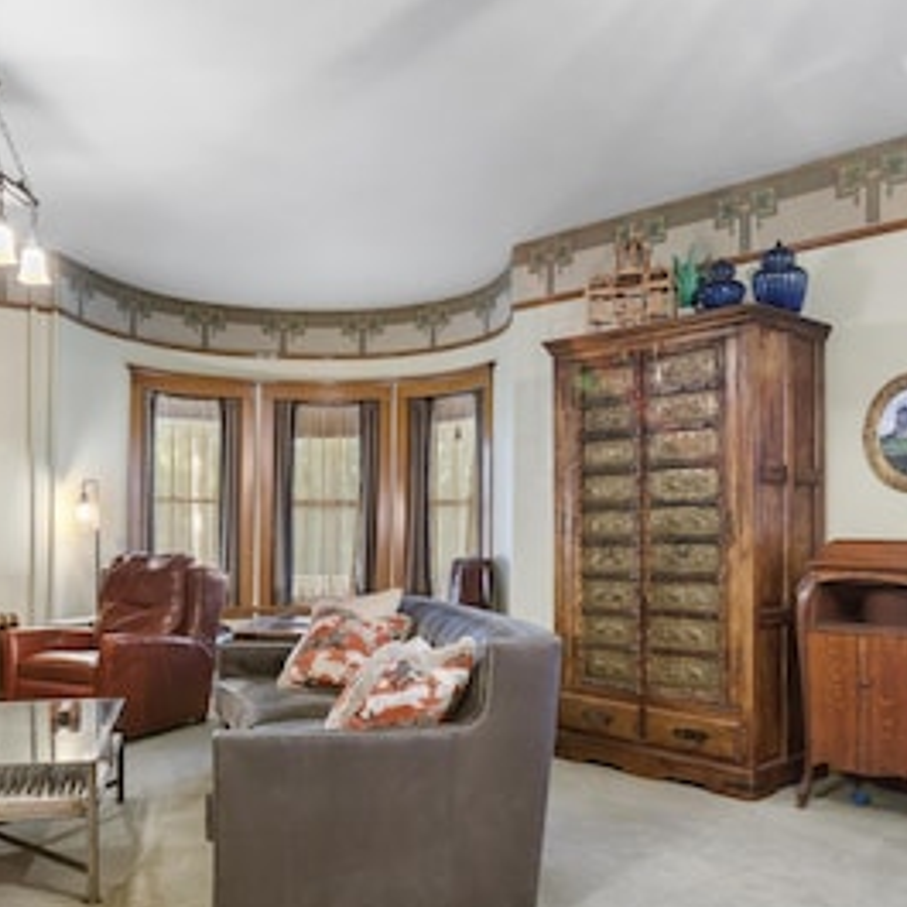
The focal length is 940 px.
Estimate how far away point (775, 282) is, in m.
4.484
